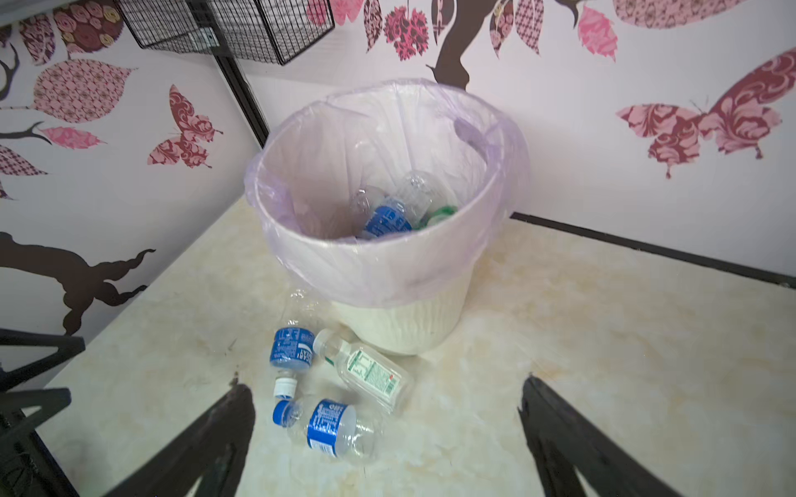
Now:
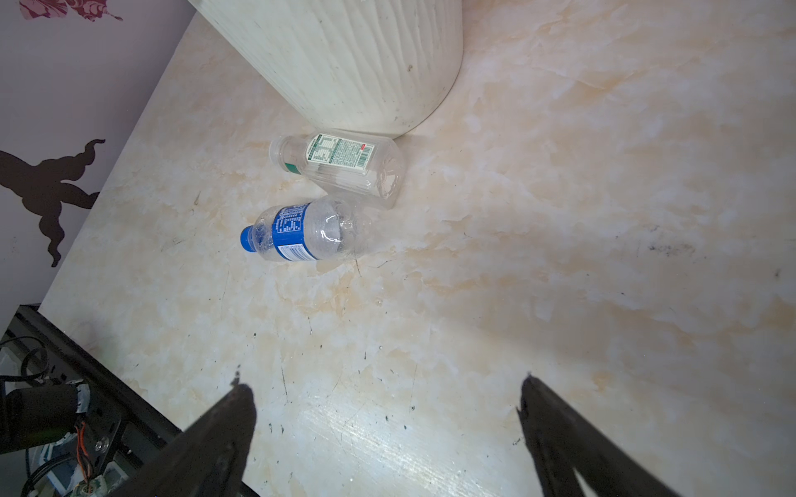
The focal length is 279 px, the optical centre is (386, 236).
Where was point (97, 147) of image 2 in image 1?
[147, 255]
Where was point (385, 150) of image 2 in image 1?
[405, 383]
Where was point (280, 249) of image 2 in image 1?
[311, 441]
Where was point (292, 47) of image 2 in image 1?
[368, 322]
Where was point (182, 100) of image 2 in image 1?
[238, 243]
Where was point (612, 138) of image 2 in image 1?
hidden
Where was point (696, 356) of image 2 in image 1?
out of view
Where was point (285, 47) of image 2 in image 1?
[364, 321]
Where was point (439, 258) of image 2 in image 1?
[429, 479]
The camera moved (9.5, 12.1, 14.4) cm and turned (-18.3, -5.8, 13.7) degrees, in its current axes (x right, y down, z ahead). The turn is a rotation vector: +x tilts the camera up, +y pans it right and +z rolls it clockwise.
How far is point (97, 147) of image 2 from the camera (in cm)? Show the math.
Match in image 1: (147, 255)
Lens distortion: small
Corrected for the turn = (147, 255) rotated by (18.3, 5.8, -13.7) degrees = (192, 217)
Disparity in x = 192 - 97 = 95 px
Pixels from centre = 192 - 386 = -194 px
Depth = (focal length * move right - pixels from centre * move ahead) / disparity = (279 * 9.5 - (-194) * 14.4) / 95 = (2650.5 - (-2793.6)) / 95 = 5444.1 / 95 = 57.3 cm
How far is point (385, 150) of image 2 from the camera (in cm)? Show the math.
Match in image 1: (405, 383)
Lens distortion: small, but non-square pixels can throw off triangulation
Estimated depth ≈ 26.0 cm
